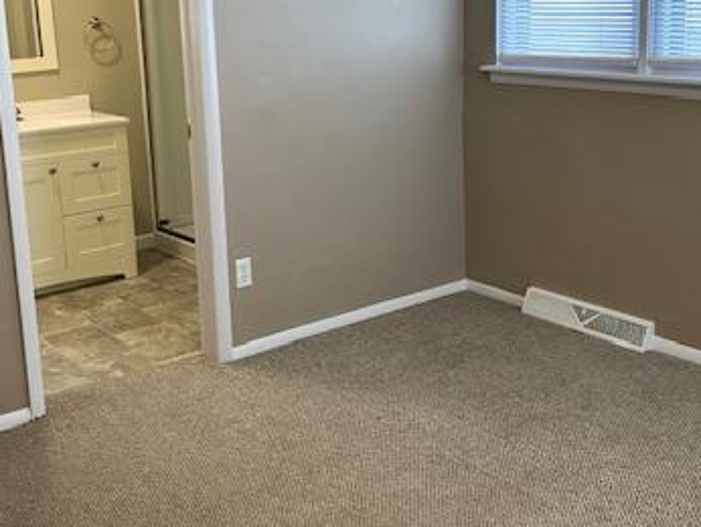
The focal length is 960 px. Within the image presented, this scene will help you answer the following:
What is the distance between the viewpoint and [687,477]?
2868 mm

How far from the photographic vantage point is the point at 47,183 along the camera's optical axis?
14.6 feet

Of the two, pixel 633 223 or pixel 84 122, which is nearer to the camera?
pixel 633 223

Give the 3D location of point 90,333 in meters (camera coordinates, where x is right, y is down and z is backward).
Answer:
(-1.11, 0.30, -4.11)

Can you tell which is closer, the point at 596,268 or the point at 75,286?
the point at 596,268

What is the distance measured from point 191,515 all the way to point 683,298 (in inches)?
78.8

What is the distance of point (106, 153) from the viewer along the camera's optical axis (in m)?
4.63

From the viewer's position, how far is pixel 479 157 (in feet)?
14.0

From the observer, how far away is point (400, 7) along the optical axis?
3.92 m

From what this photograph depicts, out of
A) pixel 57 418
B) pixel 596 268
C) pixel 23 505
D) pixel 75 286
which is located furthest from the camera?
pixel 75 286

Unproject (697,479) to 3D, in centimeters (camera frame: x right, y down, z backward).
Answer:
(99, 61, -286)

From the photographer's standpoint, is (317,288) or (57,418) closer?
(57,418)

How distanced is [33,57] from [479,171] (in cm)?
226

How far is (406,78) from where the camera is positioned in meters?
4.03

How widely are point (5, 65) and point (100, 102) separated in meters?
2.05

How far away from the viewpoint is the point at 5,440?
3140mm

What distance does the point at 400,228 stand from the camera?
13.7ft

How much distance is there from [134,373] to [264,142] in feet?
3.28

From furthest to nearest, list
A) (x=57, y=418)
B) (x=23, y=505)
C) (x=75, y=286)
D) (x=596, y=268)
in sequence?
1. (x=75, y=286)
2. (x=596, y=268)
3. (x=57, y=418)
4. (x=23, y=505)

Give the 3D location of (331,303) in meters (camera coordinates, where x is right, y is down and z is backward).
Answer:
(-0.08, 0.16, -4.02)

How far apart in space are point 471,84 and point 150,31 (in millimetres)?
1838

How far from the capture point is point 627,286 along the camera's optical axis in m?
3.85

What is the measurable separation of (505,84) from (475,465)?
1767 millimetres
